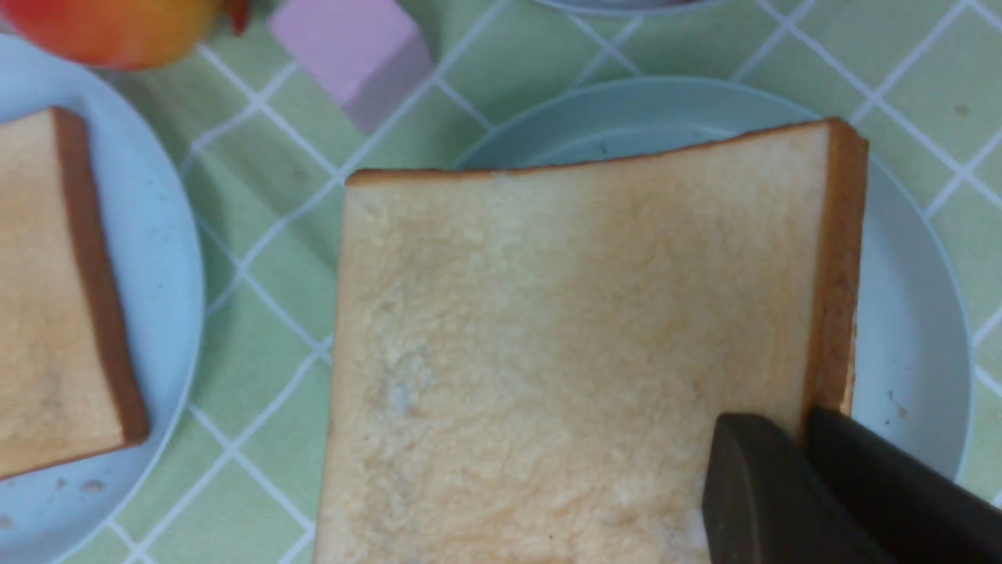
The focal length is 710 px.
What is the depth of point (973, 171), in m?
0.237
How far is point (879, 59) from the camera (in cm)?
24.4
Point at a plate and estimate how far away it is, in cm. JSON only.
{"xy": [900, 313], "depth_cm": 22.9}
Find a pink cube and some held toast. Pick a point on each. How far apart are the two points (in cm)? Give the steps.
Pink cube: at (351, 47), depth ≈ 21.7 cm
Held toast: at (564, 352), depth ≈ 13.5 cm
Gap across the image ≈ 10.4 cm
Depth gap = 21.7 − 13.5 = 8.2 cm
Total distance = √(gap across the image² + depth gap²) = √(10.4² + 8.2²) = 13.2 cm
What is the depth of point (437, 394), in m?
0.143
